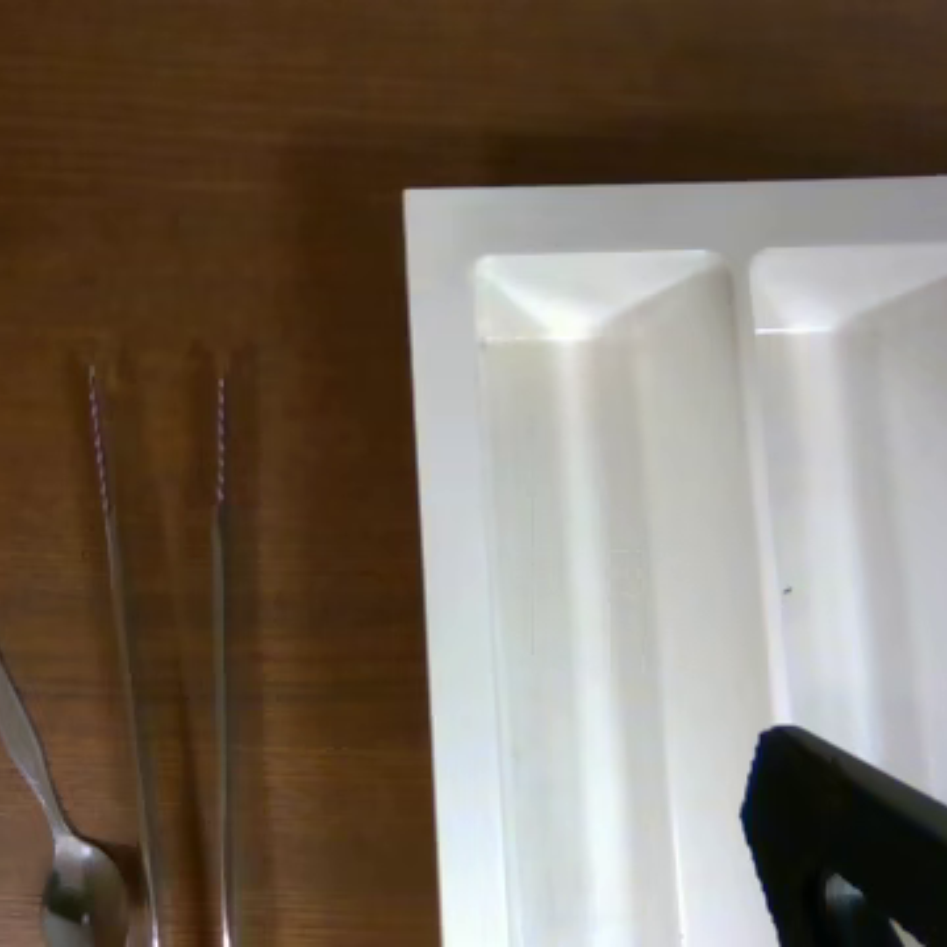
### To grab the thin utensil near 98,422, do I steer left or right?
Left!

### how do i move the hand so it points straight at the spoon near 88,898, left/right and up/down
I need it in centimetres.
That's 7.9 centimetres left and 15.6 centimetres down.

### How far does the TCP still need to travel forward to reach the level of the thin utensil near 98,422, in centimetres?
18.5 centimetres more.

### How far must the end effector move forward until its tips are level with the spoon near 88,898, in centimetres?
Approximately 10.4 centimetres.

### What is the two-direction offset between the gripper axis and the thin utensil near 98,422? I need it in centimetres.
Go 8.1 centimetres left and 3.4 centimetres down.

